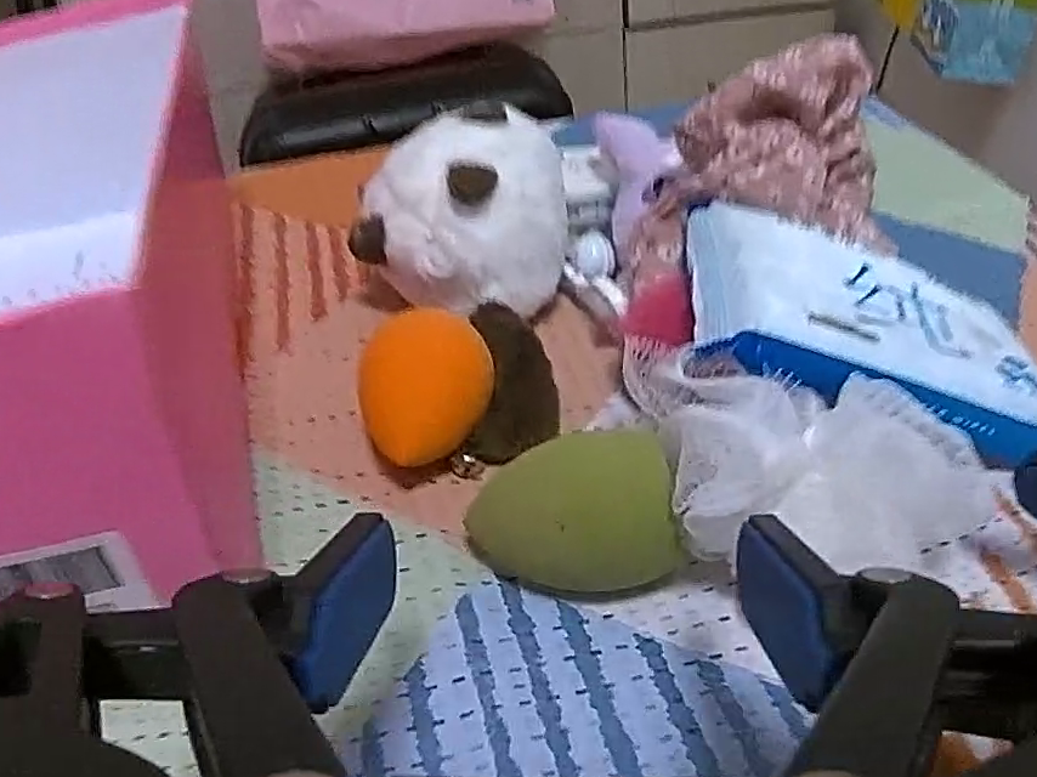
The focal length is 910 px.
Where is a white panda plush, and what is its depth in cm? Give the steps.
Pixel: (463, 215)
Edges: (365, 186), (566, 224)
Size in pixels = √((566 − 365)² + (224 − 186)²) = 205 px
Actual size ≈ 7.1 cm
Depth = focal length × actual size / size in pixels = 910 × 7.1 / 205 = 31.5 cm
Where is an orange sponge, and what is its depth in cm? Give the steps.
Pixel: (423, 368)
Edges: (426, 308), (426, 464)
Size in pixels = 464 − 308 = 156 px
Actual size ≈ 4.5 cm
Depth = focal length × actual size / size in pixels = 910 × 4.5 / 156 = 26.2 cm
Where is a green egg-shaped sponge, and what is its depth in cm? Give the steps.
Pixel: (578, 516)
Edges: (558, 437), (582, 593)
Size in pixels = √((582 − 558)² + (593 − 437)²) = 158 px
Actual size ≈ 3.9 cm
Depth = focal length × actual size / size in pixels = 910 × 3.9 / 158 = 22.5 cm
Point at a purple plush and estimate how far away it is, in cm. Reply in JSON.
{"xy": [639, 154], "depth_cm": 34.5}
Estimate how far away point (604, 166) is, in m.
0.379
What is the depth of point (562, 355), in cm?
30.7
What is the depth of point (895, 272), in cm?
27.3
